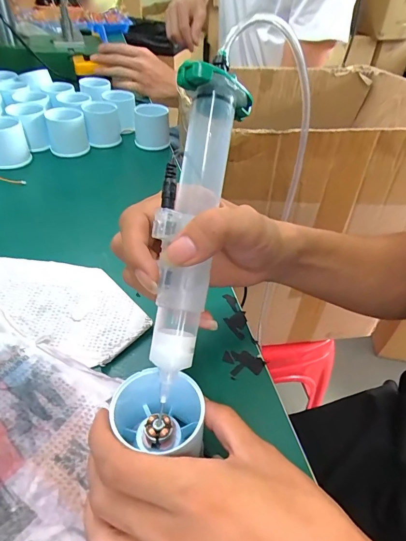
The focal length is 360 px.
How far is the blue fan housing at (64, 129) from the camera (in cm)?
52.0
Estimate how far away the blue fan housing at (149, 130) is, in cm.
55.2
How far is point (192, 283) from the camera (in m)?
0.184
